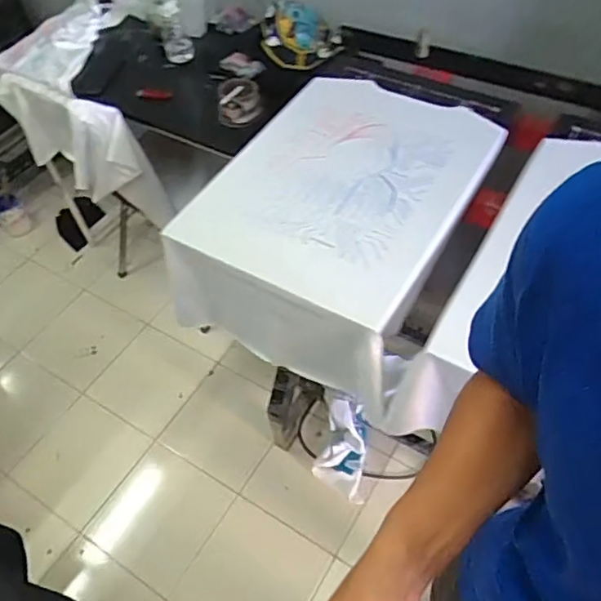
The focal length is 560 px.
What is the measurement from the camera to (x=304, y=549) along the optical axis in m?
1.511

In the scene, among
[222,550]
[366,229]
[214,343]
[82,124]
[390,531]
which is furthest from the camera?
[214,343]

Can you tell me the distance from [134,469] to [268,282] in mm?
1100

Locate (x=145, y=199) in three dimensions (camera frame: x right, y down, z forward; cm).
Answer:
(-42.8, -27.9, 155.7)

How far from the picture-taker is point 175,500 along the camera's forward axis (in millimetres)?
1573

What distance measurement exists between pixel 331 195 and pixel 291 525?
0.991 metres

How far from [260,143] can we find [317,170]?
0.127m

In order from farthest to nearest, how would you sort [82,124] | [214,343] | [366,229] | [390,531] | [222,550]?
[214,343] > [222,550] > [82,124] > [366,229] > [390,531]

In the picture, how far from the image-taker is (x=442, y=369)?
0.776 m

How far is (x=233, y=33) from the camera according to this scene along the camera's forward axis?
1542 mm

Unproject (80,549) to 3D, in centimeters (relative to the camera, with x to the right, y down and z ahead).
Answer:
(-62.1, 70.1, 158.7)

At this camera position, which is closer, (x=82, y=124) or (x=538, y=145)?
(x=538, y=145)

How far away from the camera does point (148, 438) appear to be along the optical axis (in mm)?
1737

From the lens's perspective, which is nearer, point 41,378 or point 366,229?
point 366,229

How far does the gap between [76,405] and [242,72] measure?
1117 millimetres

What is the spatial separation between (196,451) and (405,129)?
3.872 feet

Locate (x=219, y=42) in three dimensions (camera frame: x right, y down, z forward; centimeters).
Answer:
(-22.3, -71.0, 154.7)

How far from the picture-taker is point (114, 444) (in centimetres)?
171.3

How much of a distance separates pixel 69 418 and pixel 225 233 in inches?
43.55

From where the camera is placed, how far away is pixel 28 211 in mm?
2448

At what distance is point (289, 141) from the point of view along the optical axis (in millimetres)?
1052

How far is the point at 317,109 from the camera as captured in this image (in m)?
1.123

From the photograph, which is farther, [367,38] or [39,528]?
[39,528]
